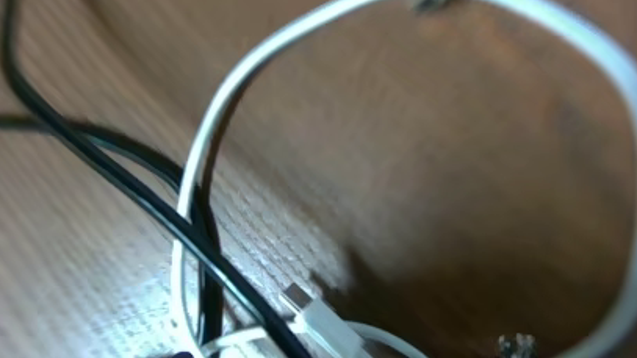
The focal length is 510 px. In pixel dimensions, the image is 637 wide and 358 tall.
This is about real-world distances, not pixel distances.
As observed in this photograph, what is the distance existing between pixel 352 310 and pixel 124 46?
0.105 meters

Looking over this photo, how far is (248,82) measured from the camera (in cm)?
15.0

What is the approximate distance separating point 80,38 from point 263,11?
0.195 ft

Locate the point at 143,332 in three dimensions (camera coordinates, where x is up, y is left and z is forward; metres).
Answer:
(-0.045, 0.051, 0.147)

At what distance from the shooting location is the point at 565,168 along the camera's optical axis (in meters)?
0.130

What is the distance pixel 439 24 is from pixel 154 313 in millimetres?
115

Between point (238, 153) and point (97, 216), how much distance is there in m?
0.048

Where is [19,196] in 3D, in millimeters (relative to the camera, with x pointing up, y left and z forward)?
(-6, 93, 161)

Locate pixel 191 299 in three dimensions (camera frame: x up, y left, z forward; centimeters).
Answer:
(-3.5, 3.6, 14.5)

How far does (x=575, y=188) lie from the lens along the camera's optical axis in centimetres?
12.8

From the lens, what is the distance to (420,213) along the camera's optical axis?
0.136 metres

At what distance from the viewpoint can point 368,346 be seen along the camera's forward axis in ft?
0.442

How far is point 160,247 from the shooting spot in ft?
0.490

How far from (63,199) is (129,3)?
63 mm

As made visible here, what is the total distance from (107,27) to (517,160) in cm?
12.8

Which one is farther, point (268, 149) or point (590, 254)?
point (268, 149)

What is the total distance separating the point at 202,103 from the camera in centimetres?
15.2

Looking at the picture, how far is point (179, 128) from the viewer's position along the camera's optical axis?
153 mm

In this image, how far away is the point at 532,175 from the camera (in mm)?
131

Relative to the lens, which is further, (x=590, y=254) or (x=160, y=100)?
(x=160, y=100)

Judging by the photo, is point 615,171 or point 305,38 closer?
point 615,171
